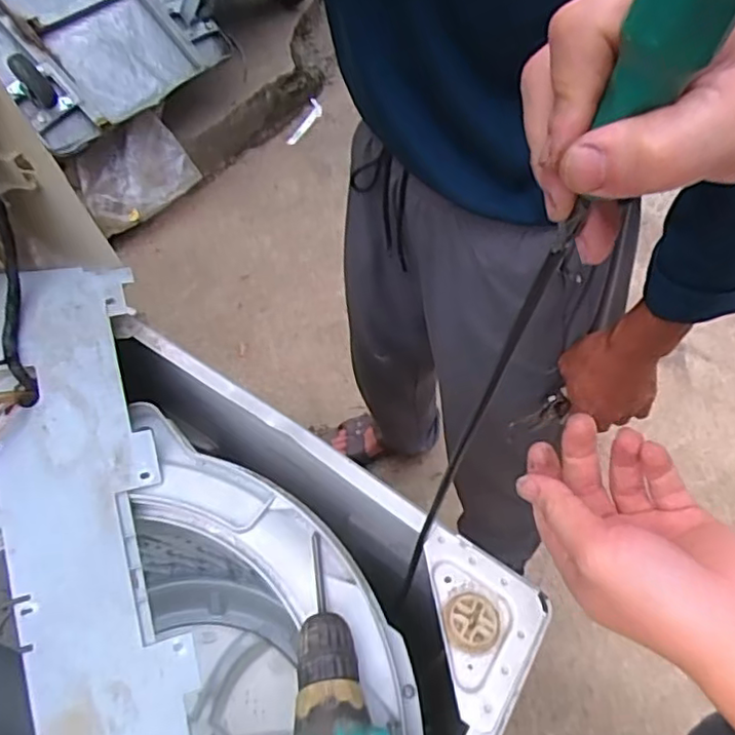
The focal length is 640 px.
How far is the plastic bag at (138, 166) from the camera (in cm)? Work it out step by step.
Edge pixels: (85, 206), (178, 141)
Real span ≈ 30.0 cm
Span in the image = √((178 − 85)² + (206 − 141)²) = 113 px
Distance = focal length × real span ÷ span in the image = 640 × 30.0 ÷ 113 = 169.9 cm
